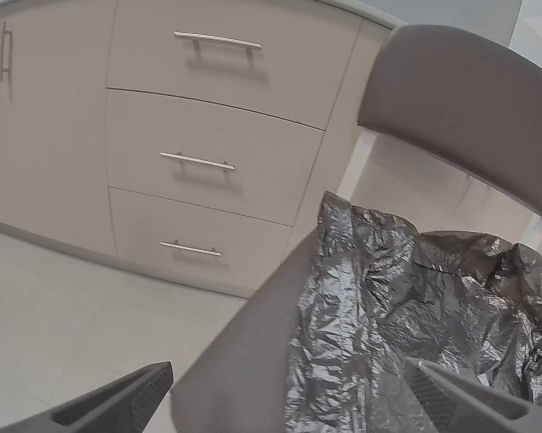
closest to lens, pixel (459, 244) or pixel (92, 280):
pixel (459, 244)
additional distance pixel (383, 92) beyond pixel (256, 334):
13.7cm
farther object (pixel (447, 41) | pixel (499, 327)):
pixel (447, 41)
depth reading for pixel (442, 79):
27.5cm
